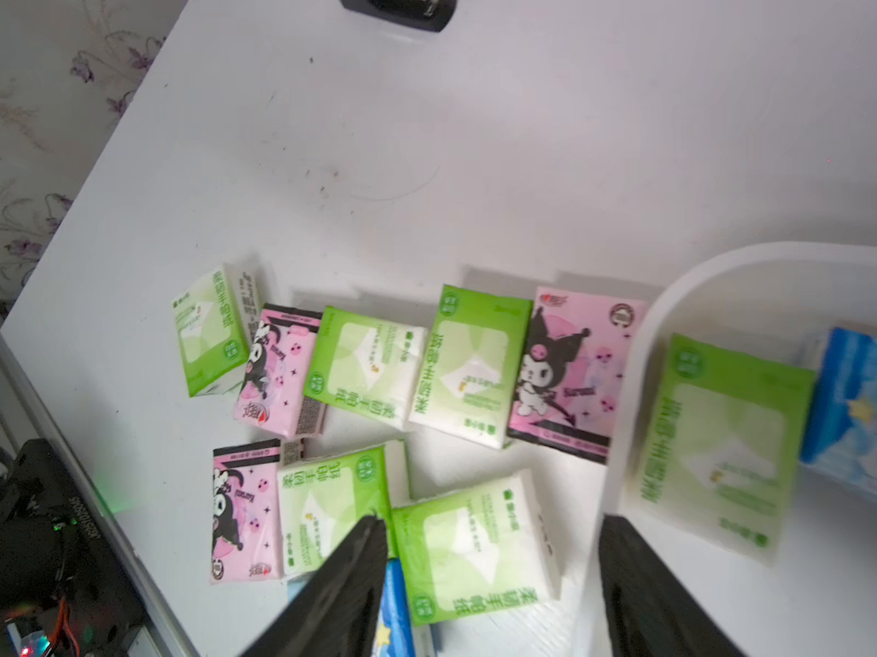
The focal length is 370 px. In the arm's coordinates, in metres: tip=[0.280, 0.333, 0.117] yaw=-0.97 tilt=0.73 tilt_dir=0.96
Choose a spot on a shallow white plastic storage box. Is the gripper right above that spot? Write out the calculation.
Shallow white plastic storage box: pixel (871, 585)
Going straight down, the gripper lands at: (543, 474)
Gap right in the picture: about 0.133 m
Gap up in the picture: about -0.033 m
Picture right, in the arm's axes = (cos(yaw), sin(yaw)) = (cos(-0.97), sin(-0.97)) = (0.565, -0.825)
Picture up, in the arm's axes = (-sin(yaw), cos(yaw)) = (0.825, 0.565)
Move = gap right * picture right + gap up * picture up = 0.133 * (0.565, -0.825) + (-0.033) * (0.825, 0.565) = (0.048, -0.128) m
Target = tip + move = (0.280, 0.333) + (0.048, -0.128) = (0.328, 0.205) m
Length of the move = sqrt(0.048^2 + (-0.128)^2) = 0.137 m
Lined up (within 0.02 m)? 0.137 >= 0.02, so no
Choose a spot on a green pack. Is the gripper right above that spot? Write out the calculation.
Green pack: pixel (721, 450)
Going straight down, the gripper lands at: (543, 474)
Gap right in the picture: about 0.076 m
Gap up in the picture: about 0.017 m
Picture right, in the arm's axes = (cos(yaw), sin(yaw)) = (cos(-0.97), sin(-0.97)) = (0.565, -0.825)
Picture up, in the arm's axes = (-sin(yaw), cos(yaw)) = (0.825, 0.565)
Move = gap right * picture right + gap up * picture up = 0.076 * (0.565, -0.825) + 0.017 * (0.825, 0.565) = (0.057, -0.053) m
Target = tip + move = (0.280, 0.333) + (0.057, -0.053) = (0.337, 0.280) m
Length of the move = sqrt(0.057^2 + (-0.053)^2) = 0.078 m
Lined up (within 0.02 m)? 0.078 >= 0.02, so no
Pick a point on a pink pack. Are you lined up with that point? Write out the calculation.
Pink pack: pixel (582, 327)
Going straight down, the gripper lands at: (543, 474)
Gap right in the picture: about 0.024 m
Gap up in the picture: about 0.067 m
Picture right, in the arm's axes = (cos(yaw), sin(yaw)) = (cos(-0.97), sin(-0.97)) = (0.565, -0.825)
Picture up, in the arm's axes = (-sin(yaw), cos(yaw)) = (0.825, 0.565)
Move = gap right * picture right + gap up * picture up = 0.024 * (0.565, -0.825) + 0.067 * (0.825, 0.565) = (0.069, 0.018) m
Target = tip + move = (0.280, 0.333) + (0.069, 0.018) = (0.349, 0.351) m
Length of the move = sqrt(0.069^2 + 0.018^2) = 0.071 m
Lined up (within 0.02 m)? 0.071 >= 0.02, so no
